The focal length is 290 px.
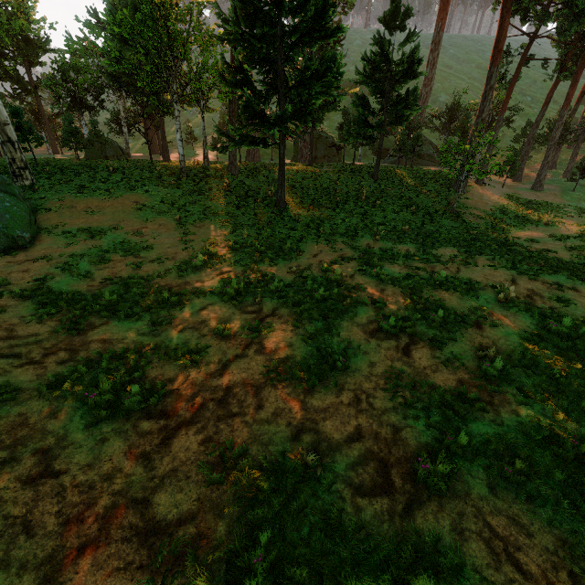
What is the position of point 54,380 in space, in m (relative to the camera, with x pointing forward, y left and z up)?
(6.44, 5.24, -1.94)

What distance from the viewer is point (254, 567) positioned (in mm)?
3828

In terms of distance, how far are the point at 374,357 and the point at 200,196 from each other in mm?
15838

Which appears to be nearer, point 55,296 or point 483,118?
point 55,296

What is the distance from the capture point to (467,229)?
1906cm

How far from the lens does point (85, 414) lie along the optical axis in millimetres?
5762

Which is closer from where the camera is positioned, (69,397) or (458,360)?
(69,397)

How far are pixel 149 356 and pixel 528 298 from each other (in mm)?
12875

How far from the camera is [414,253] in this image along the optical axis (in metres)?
15.1

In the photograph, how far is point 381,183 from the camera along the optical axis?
24.6m

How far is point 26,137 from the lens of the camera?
19.4 metres

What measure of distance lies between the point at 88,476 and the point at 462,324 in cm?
973

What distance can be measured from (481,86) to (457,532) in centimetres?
8555

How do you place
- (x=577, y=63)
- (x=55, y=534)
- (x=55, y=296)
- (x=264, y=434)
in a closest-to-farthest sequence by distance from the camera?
1. (x=55, y=534)
2. (x=264, y=434)
3. (x=55, y=296)
4. (x=577, y=63)

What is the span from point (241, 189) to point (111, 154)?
18.7 meters

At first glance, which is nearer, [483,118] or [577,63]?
[483,118]

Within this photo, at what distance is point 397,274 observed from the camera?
40.1 feet

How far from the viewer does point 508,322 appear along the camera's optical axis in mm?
9336

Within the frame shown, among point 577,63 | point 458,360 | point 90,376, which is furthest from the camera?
point 577,63

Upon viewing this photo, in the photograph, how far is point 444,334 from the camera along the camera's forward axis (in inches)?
339

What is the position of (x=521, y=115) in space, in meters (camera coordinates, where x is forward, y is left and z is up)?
(55.41, -43.37, 33.50)

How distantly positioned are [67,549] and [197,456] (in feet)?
6.30

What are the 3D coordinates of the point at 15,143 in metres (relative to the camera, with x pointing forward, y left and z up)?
(15.89, 15.07, 8.07)
